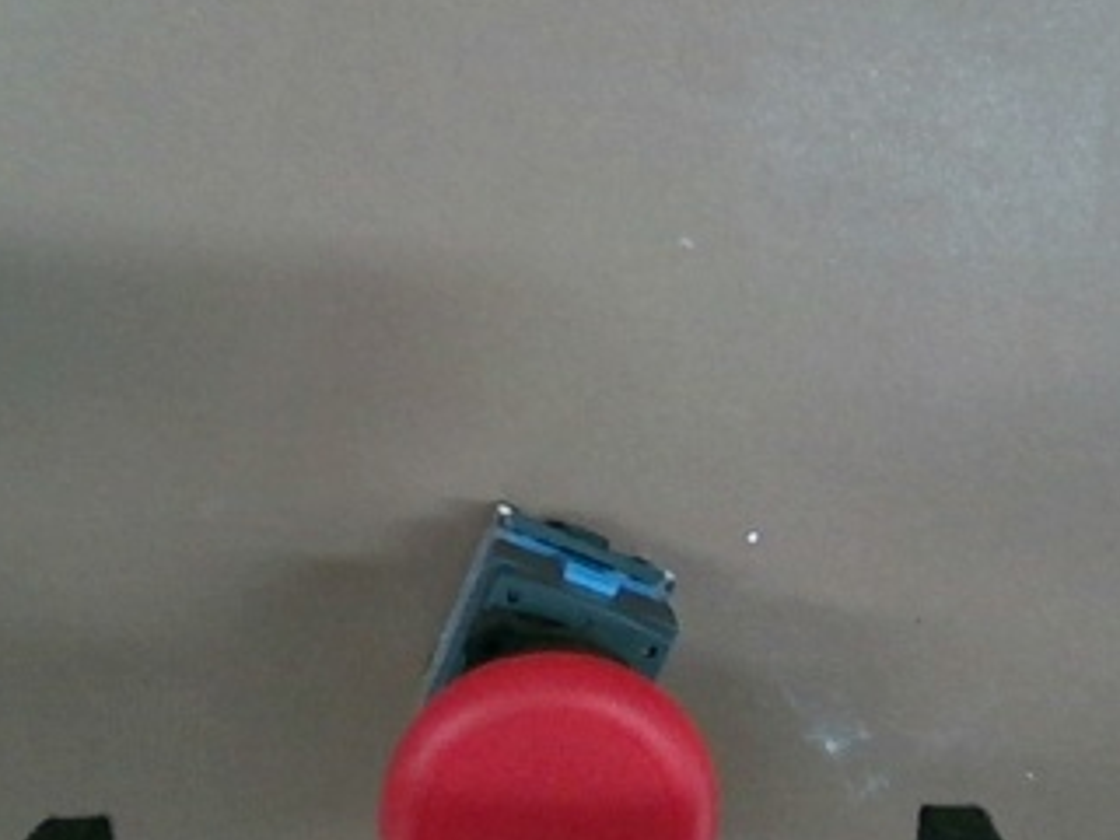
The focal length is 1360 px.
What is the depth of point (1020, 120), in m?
0.223
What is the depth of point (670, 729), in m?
0.163
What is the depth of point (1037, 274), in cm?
22.6
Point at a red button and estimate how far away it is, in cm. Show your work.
Location: (547, 803)
Edge pixels: (383, 813), (715, 813)
Span in the image = 715 - 383 = 332 px
Physical span ≈ 4.0 cm
Depth = focal length · physical span / span in the image = 1360 · 4.0 / 332 = 16.4 cm
